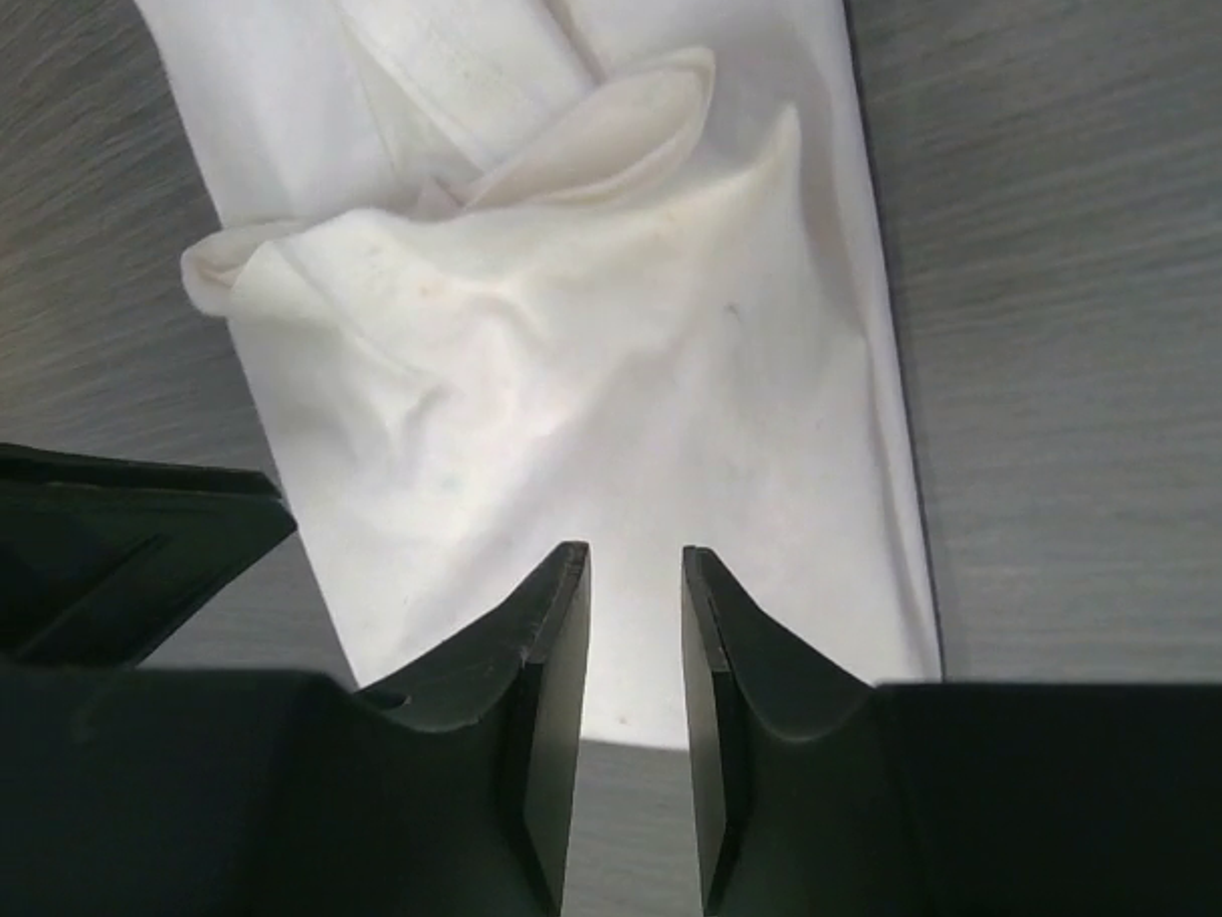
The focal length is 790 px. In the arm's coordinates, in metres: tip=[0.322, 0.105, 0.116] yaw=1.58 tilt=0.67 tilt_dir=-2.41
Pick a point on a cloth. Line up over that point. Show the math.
Cloth: at (543, 274)
Going straight down, the gripper lands at: (792, 416)
Gap right in the image ≈ -0.074 m
Gap up in the image ≈ 0.038 m
Image right, in the arm's axes = (cos(yaw), sin(yaw)) = (cos(1.58), sin(1.58)) = (-0.009, 1.000)
Image up, in the arm's axes = (-sin(yaw), cos(yaw)) = (-1.000, -0.009)
Move = gap right * image right + gap up * image up = -0.074 * (-0.009, 1.000) + 0.038 * (-1.000, -0.009) = (-0.037, -0.074) m
Goal = tip + move = (0.322, 0.105) + (-0.037, -0.074) = (0.285, 0.031) m
Length of the move = sqrt((-0.037)^2 + (-0.074)^2) = 0.083 m
Lined up before the move (within 0.02 m)? 0.083 >= 0.02, so no
